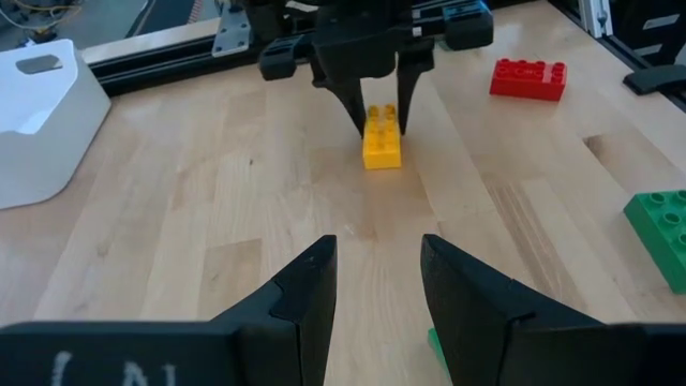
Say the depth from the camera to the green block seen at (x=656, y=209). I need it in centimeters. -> Around 22.4 cm.
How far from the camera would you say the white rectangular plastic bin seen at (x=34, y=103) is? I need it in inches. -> It's roughly 17.8 in from the lens.
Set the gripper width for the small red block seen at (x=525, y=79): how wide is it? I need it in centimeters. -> That'd be about 3.5 cm.
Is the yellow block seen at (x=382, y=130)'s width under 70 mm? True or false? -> True.
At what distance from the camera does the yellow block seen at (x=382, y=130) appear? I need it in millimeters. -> I'd say 306 mm.
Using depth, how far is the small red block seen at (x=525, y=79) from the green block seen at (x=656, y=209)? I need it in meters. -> Estimated: 0.160 m.
